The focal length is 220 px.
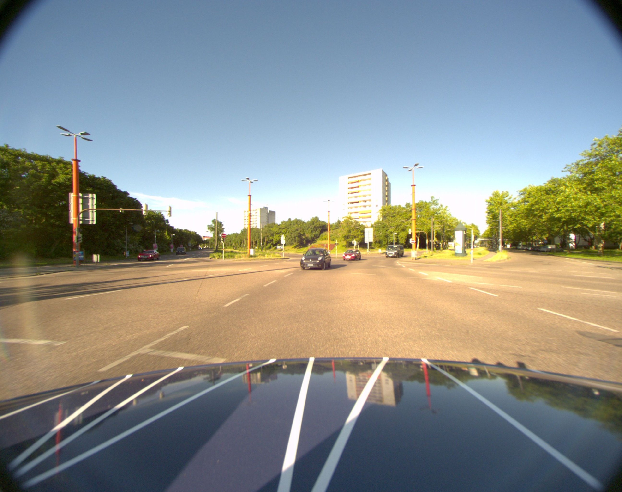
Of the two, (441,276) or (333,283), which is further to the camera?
(441,276)

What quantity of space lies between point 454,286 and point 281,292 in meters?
7.92

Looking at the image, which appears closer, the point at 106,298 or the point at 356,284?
the point at 106,298

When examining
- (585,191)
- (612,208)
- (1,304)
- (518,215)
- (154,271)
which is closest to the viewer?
(1,304)

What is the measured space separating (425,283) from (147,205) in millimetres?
26477

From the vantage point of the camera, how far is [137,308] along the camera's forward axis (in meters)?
6.27

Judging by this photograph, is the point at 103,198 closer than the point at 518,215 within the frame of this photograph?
Yes

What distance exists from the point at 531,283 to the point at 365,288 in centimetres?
976

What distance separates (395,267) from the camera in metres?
20.4

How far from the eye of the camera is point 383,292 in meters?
8.52

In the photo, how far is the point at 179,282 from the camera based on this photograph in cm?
1098

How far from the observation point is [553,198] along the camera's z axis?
34.8m

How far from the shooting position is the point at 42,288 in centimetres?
976

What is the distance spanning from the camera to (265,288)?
8986 mm

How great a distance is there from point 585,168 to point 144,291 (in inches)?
1937

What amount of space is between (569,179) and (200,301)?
50792mm

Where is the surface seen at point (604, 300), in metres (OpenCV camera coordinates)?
(10.18, 1.81, 7.62)

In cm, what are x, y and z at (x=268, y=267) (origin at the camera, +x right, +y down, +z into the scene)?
(-344, 154, 1734)

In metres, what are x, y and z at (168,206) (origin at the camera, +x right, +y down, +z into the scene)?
(-15.63, -4.50, 23.70)

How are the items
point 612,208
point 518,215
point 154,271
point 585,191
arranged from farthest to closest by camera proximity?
1. point 518,215
2. point 585,191
3. point 612,208
4. point 154,271

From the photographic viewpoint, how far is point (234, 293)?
813cm

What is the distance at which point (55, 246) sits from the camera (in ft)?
88.1

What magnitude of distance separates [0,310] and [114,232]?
120 feet
